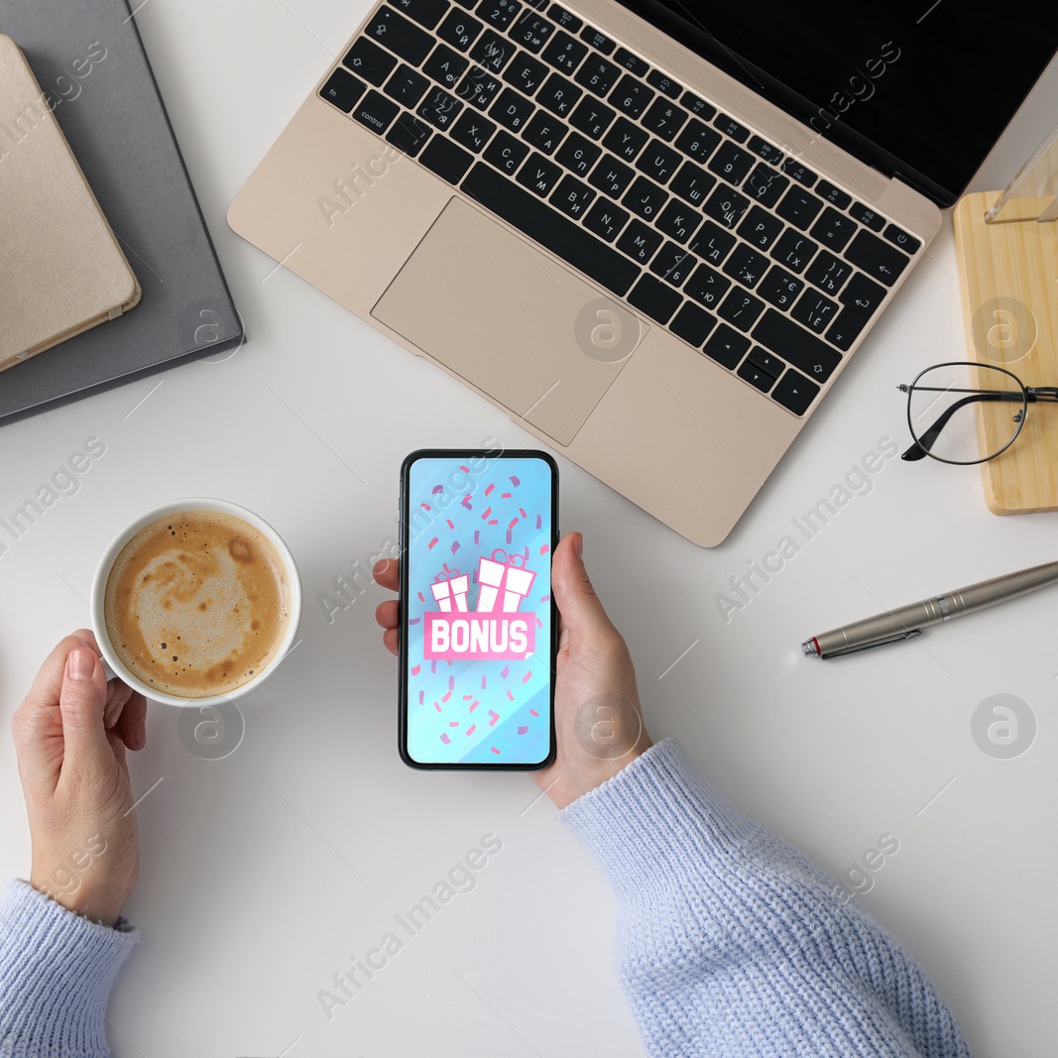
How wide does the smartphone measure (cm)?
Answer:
7.2
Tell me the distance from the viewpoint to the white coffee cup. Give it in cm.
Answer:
53.5
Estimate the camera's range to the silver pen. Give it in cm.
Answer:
59.2
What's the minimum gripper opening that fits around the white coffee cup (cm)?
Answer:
8.9
